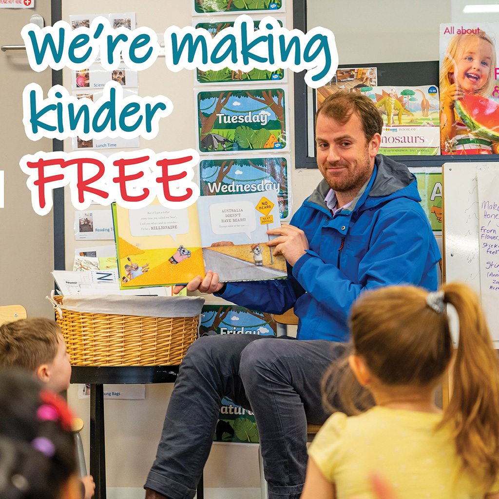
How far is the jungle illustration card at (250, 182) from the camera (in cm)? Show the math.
Edges: (200, 189), (289, 189)
True size ≈ 28.5 cm
Size in pixels = 289 - 200 = 89 px
Focal length ≈ 1340 px
Distance = focal length × true size / size in pixels = 1340 × 28.5 / 89 = 429.1 cm
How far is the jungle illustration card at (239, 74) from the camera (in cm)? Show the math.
Edges: (196, 71), (284, 71)
True size ≈ 28.1 cm
Size in pixels = 284 - 196 = 88 px
Distance = focal length × true size / size in pixels = 1340 × 28.1 / 88 = 427.9 cm
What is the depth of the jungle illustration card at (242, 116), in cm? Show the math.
Edges: (197, 120), (285, 120)
True size ≈ 28.0 cm
Size in pixels = 285 - 197 = 88 px
Distance = focal length × true size / size in pixels = 1340 × 28.0 / 88 = 426.4 cm
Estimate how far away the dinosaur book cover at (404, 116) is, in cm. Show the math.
Edges: (361, 92), (438, 92)
True size ≈ 24.7 cm
Size in pixels = 438 - 361 = 77 px
Distance = focal length × true size / size in pixels = 1340 × 24.7 / 77 = 429.8 cm
